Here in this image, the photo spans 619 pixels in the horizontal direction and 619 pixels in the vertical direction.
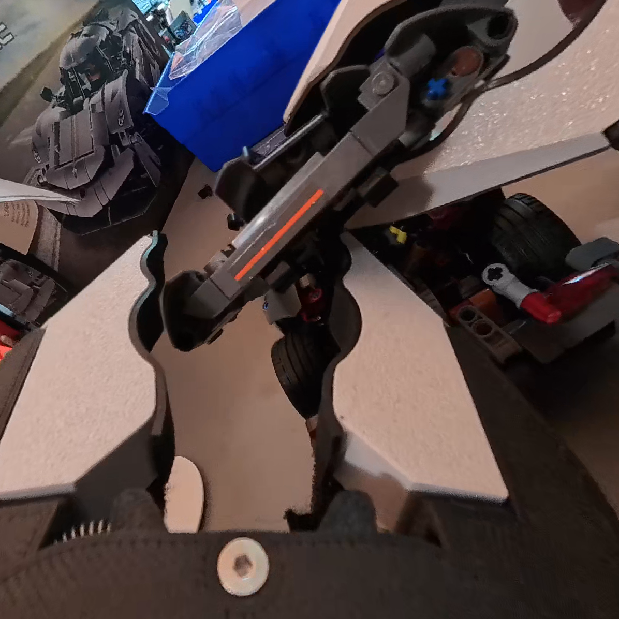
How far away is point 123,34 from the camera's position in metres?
0.46

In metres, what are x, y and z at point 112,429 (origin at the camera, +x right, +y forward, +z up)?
(-0.033, 0.067, -0.020)

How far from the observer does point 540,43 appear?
28.5 centimetres

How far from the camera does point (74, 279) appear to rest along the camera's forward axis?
1.196 ft

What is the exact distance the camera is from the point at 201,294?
4.26 inches

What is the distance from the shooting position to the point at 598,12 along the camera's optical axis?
0.282ft

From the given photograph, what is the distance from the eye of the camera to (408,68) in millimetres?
92

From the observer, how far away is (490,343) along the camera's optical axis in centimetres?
15.1

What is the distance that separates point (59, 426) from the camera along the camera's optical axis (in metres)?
0.07

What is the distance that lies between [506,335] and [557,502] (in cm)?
8.6

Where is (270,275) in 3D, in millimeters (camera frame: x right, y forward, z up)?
(-12, 119, 11)

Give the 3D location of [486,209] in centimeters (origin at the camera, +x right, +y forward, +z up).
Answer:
(6.2, 16.0, 3.8)

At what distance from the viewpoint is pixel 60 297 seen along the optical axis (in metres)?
0.37

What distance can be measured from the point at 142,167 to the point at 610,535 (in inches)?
19.64
